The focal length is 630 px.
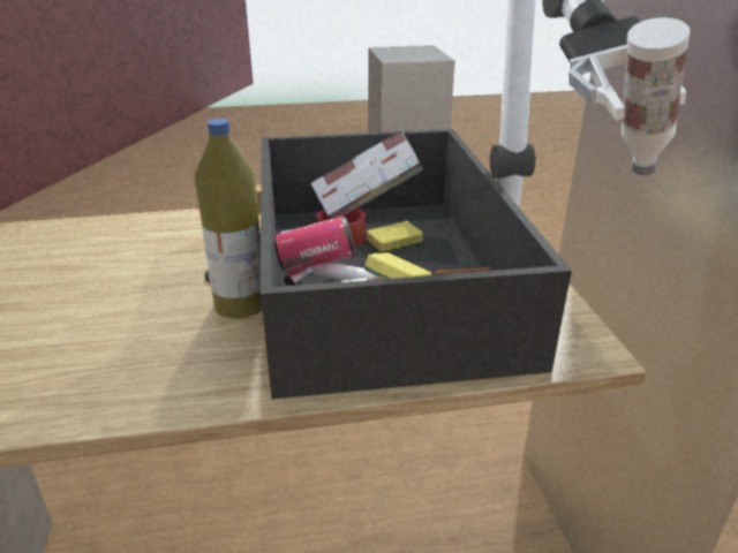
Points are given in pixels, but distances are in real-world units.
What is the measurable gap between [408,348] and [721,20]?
2.399 ft

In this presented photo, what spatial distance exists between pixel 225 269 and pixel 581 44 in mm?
596

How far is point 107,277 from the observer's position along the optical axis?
1.132 m

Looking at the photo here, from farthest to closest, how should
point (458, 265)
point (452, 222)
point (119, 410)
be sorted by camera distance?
point (452, 222), point (458, 265), point (119, 410)

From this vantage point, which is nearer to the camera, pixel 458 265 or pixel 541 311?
pixel 541 311

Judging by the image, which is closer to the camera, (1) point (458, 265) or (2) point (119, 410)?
(2) point (119, 410)

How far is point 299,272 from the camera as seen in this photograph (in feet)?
3.419

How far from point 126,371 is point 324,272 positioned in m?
0.340

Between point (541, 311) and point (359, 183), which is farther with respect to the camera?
point (359, 183)

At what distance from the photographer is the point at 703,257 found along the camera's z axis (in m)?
1.088

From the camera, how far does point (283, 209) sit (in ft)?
4.423

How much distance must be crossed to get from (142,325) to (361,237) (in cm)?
44.3

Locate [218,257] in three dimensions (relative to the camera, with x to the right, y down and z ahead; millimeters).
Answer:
(-231, -29, 963)

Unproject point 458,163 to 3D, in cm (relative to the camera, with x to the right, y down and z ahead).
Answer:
(17.9, -22.7, 125.7)

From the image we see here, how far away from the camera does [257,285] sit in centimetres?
101.0

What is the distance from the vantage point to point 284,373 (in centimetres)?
83.4

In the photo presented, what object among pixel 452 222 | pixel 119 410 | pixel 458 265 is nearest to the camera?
pixel 119 410

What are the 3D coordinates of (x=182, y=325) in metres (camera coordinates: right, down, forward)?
(-0.297, 0.078, 1.003)

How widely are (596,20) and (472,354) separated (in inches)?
18.65

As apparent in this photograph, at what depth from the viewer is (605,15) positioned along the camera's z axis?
826 mm

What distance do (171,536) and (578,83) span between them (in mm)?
1595

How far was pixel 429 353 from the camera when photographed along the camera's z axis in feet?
2.794

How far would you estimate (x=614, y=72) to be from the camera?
1.308m
